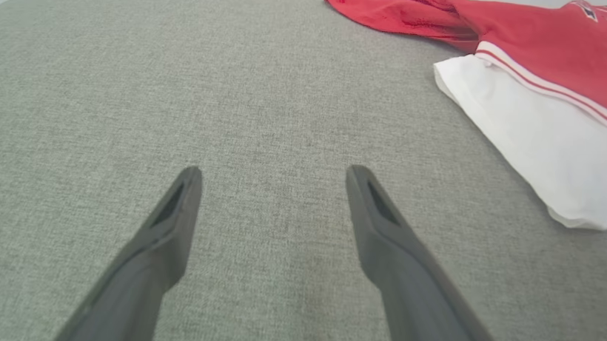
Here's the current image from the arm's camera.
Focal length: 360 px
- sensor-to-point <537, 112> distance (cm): 24
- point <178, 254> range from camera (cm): 8
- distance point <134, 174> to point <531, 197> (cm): 21
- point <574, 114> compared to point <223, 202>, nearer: point <223, 202>
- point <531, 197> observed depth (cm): 20
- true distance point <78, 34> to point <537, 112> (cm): 34
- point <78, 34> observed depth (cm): 26
